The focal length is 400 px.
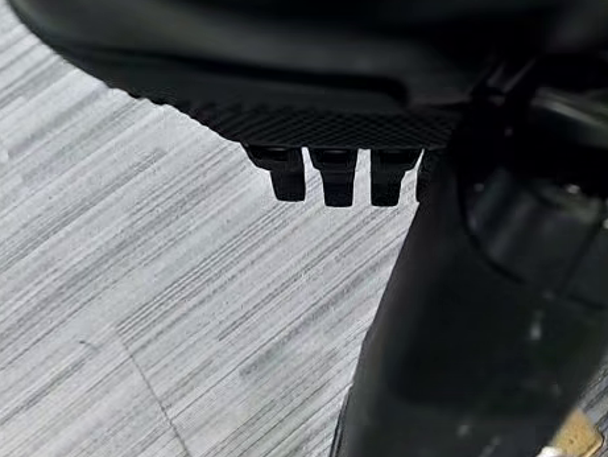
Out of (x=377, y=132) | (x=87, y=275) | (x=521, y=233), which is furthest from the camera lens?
(x=87, y=275)

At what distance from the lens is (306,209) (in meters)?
0.680

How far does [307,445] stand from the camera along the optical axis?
55.8 cm

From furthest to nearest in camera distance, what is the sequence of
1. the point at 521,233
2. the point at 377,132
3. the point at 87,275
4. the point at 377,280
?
the point at 87,275, the point at 377,280, the point at 377,132, the point at 521,233

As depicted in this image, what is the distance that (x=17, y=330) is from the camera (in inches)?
28.85

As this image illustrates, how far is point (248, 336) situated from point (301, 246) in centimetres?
16.2

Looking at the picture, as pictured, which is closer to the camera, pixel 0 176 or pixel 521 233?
pixel 521 233

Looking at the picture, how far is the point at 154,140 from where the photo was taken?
0.798 m

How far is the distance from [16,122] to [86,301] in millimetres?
419

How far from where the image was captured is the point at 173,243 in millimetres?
718

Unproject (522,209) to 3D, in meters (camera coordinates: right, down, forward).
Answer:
(0.026, -0.002, 0.044)

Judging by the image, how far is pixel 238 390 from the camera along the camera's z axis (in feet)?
2.000

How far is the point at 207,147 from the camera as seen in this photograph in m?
0.768

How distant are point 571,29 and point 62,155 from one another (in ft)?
3.048

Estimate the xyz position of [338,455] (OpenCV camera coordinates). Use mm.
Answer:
(8, 52, 90)

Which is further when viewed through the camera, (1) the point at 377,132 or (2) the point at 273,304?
(2) the point at 273,304

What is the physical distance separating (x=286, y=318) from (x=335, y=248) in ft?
0.438

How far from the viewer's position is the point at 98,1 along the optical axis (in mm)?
51

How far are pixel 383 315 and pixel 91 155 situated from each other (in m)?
0.864

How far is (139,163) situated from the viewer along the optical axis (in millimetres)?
790

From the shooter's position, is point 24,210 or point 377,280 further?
point 24,210

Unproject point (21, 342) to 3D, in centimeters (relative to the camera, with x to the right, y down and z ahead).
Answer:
(-45.4, 18.8, 72.4)

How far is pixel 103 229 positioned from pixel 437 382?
79.0 centimetres
